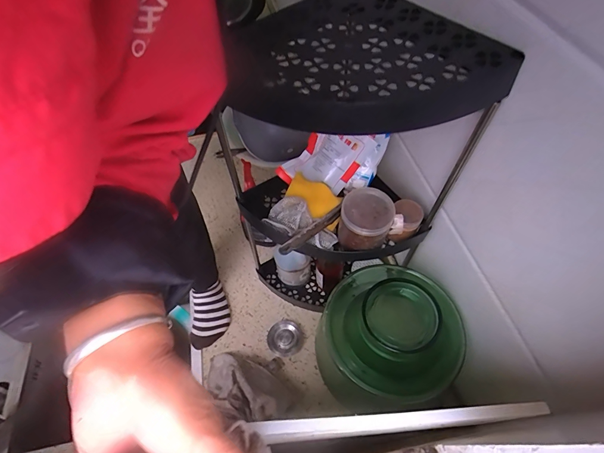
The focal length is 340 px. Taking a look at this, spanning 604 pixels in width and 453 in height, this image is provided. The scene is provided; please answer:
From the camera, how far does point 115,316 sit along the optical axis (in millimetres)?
211

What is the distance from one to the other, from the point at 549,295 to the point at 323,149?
1.280 feet

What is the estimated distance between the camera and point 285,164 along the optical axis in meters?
0.640

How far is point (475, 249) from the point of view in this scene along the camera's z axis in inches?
20.02

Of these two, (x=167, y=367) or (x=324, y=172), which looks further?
(x=324, y=172)

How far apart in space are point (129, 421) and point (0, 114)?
16.7 centimetres

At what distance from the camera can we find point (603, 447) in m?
0.147

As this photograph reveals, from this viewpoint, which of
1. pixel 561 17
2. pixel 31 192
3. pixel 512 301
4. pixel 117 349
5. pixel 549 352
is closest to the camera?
pixel 31 192

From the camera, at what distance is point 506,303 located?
0.460 meters

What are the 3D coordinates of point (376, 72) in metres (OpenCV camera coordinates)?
(0.075, -0.154, 0.343)

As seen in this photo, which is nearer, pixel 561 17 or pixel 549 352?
pixel 561 17

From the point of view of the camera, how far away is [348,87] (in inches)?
13.09

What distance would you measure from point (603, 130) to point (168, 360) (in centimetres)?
38.4

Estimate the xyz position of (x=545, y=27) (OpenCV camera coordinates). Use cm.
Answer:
(21.2, -17.3, 29.9)

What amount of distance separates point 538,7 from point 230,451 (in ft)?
1.373

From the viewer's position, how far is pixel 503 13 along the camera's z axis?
1.119 ft

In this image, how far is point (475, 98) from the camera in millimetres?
334

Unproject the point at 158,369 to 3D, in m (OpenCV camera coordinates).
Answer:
(-0.083, 0.083, 0.199)

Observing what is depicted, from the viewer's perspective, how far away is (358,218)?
525 mm

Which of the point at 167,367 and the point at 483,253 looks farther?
the point at 483,253

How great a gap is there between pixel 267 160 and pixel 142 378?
2.719 ft

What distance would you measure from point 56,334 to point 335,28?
0.969 m

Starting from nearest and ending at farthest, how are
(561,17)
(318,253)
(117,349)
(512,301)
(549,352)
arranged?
(117,349) < (561,17) < (549,352) < (512,301) < (318,253)
